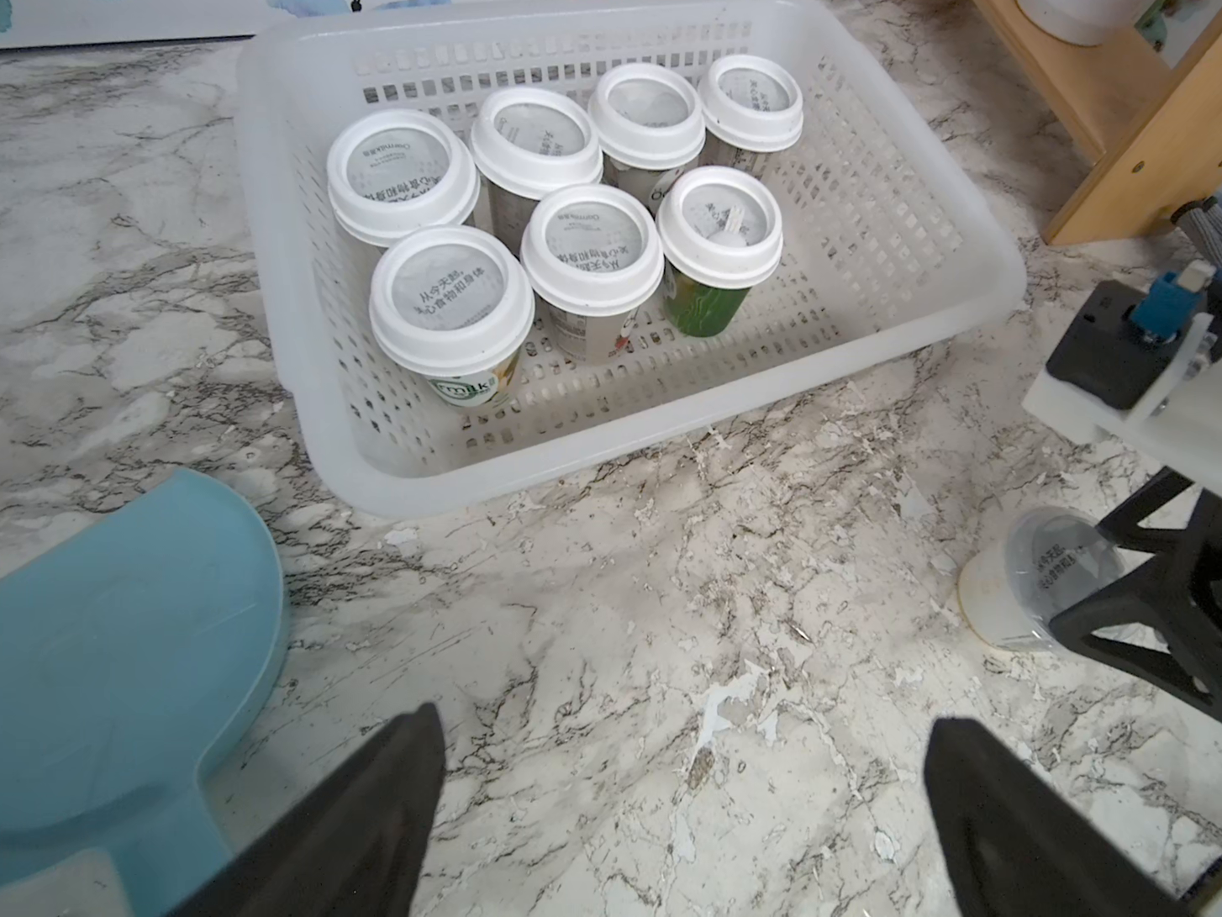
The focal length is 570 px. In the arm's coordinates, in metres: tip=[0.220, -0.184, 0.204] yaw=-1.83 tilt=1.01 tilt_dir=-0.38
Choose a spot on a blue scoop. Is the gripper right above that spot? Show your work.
Blue scoop: at (70, 649)
Going straight down, the gripper lands at: (605, 762)
Gap right in the image: about -0.231 m
Gap up in the image: about 0.041 m
Image right, in the arm's axes = (cos(yaw), sin(yaw)) = (cos(-1.83), sin(-1.83)) = (-0.256, -0.967)
Image up, in the arm's axes = (-sin(yaw), cos(yaw)) = (0.967, -0.256)
Move = gap right * image right + gap up * image up = -0.231 * (-0.256, -0.967) + 0.041 * (0.967, -0.256) = (0.099, 0.213) m
Target = tip + move = (0.220, -0.184) + (0.099, 0.213) = (0.319, 0.029) m
Length of the move = sqrt(0.099^2 + 0.213^2) = 0.235 m
Lined up (within 0.02 m)? 0.235 >= 0.02, so no
